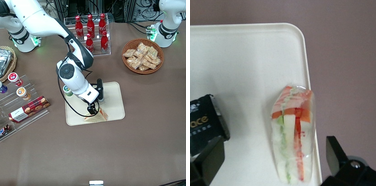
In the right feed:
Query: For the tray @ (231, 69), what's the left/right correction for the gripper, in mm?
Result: 85 mm left.
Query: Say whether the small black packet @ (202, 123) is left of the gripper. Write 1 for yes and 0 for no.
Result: 1
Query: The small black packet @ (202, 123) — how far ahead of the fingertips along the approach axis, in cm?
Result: Around 8.6 cm.
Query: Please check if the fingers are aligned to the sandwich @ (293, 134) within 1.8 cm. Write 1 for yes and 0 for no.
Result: 0
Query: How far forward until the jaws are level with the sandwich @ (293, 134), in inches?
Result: Around 2.2 in.
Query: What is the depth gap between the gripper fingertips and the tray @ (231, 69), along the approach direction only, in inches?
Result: Around 5.7 in.
